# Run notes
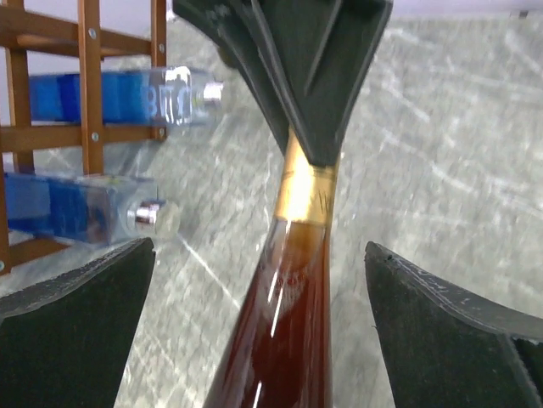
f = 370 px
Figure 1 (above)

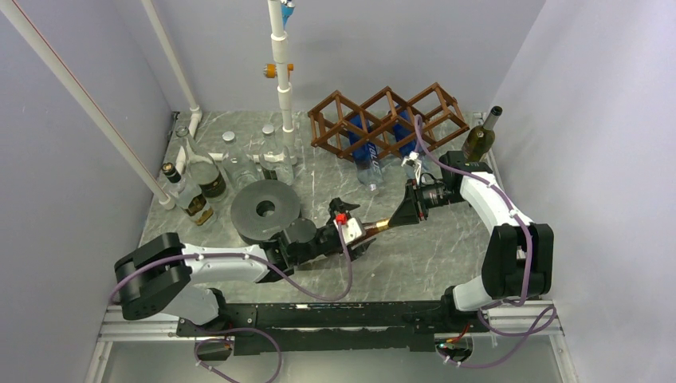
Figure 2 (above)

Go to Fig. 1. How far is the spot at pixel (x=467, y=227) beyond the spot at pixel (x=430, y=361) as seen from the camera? That's about 0.220 m.
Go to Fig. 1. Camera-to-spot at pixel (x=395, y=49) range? The depth is 0.469 m.
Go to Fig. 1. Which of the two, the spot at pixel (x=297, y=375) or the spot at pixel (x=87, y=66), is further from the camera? Looks like the spot at pixel (x=87, y=66).
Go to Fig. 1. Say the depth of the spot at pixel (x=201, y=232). 0.384 m, roughly.
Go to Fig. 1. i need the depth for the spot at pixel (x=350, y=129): I'd estimate 0.410 m.
